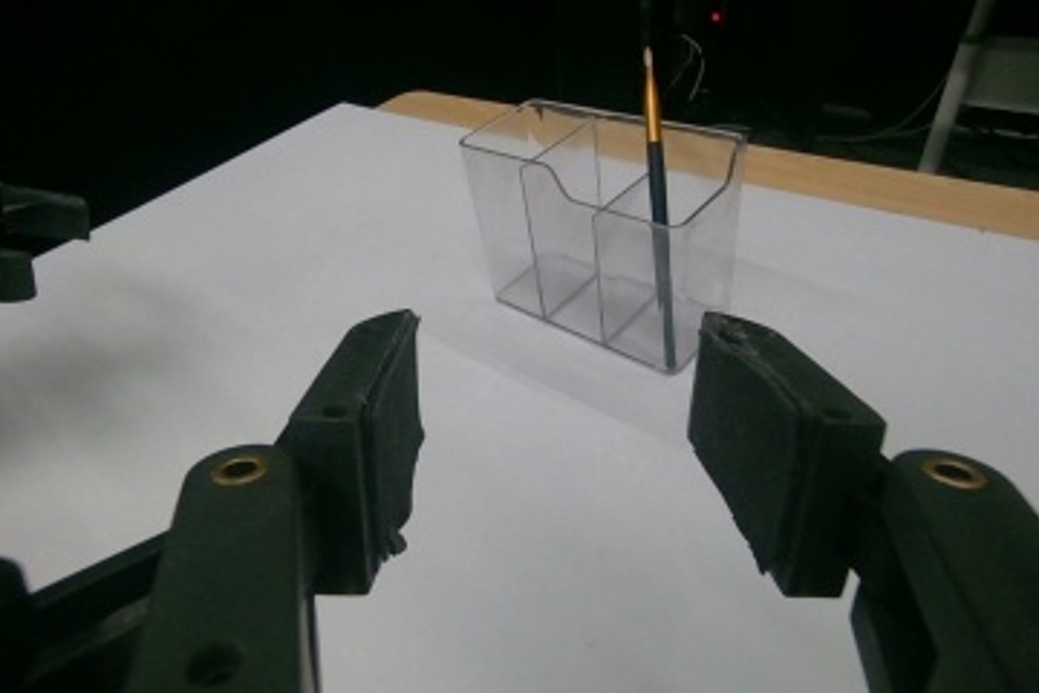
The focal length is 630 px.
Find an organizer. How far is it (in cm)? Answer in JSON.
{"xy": [581, 255], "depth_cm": 30.2}
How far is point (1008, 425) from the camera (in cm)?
26.1
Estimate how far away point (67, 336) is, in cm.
42.7
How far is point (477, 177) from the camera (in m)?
0.323
